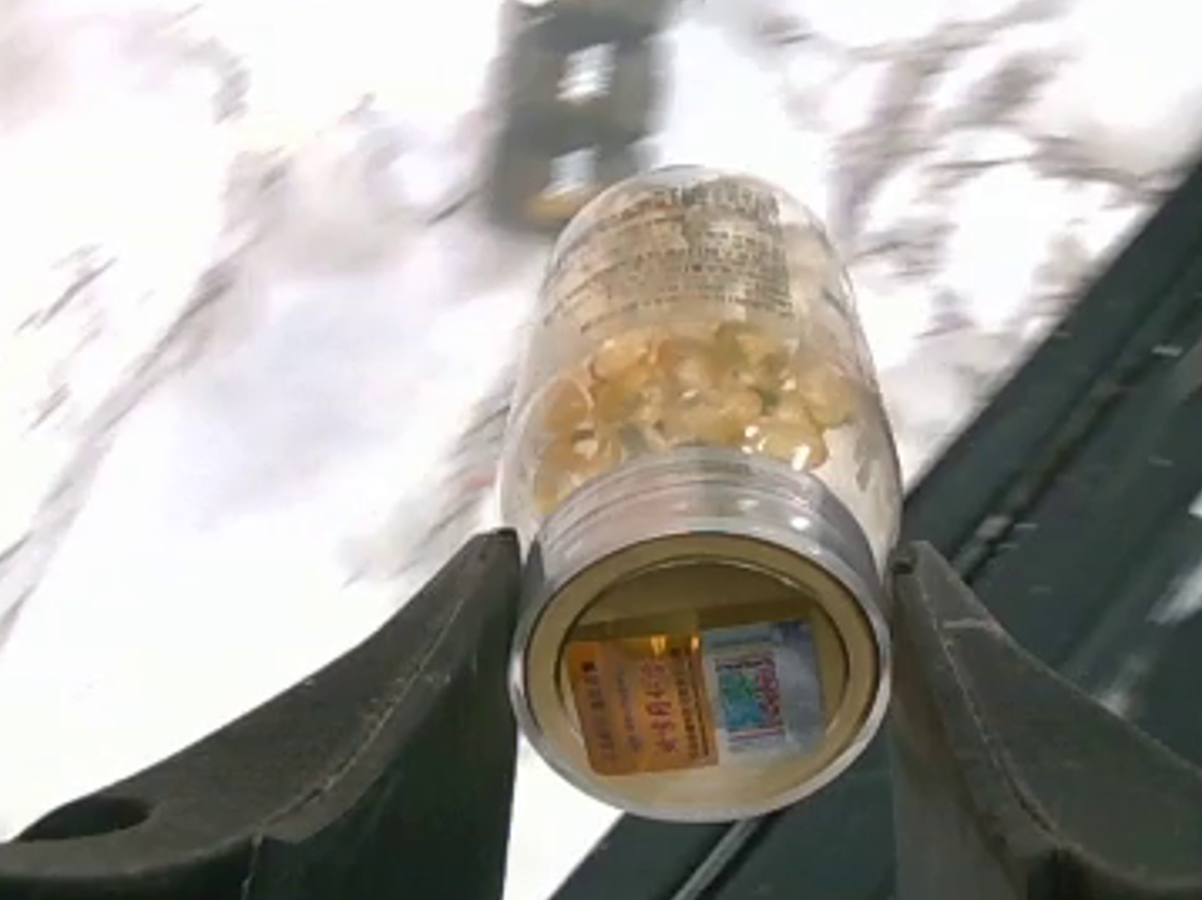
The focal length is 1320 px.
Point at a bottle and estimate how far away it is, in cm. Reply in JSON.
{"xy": [703, 465], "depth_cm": 13.6}
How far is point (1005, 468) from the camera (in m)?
0.41
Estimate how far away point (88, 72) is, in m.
0.31
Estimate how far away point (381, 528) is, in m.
0.33
